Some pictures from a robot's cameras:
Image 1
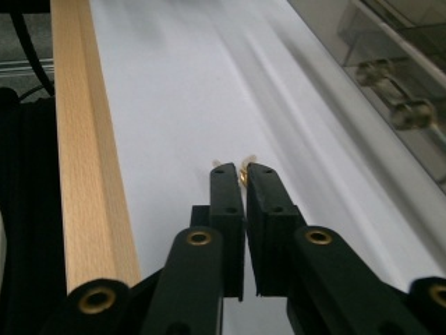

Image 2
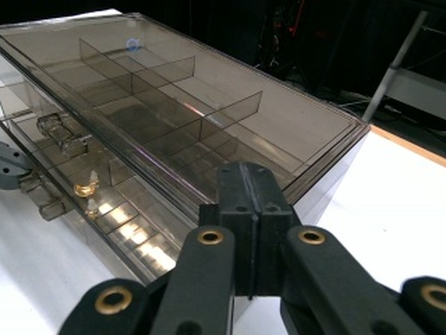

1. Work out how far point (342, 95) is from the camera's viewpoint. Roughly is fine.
2036 millimetres
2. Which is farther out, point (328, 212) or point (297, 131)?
Point (328, 212)
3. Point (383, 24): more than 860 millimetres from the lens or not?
Yes
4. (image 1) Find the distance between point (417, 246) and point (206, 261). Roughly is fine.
121 millimetres
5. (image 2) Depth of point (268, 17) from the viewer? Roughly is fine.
1594 millimetres
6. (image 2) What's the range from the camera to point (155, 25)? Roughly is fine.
270 millimetres
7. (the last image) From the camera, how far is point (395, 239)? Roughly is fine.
259 millimetres
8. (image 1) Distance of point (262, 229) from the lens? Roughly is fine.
75 millimetres
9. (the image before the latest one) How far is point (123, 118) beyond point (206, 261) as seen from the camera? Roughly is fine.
98 millimetres
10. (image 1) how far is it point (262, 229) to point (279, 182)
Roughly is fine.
19 millimetres
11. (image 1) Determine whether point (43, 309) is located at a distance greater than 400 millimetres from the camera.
No
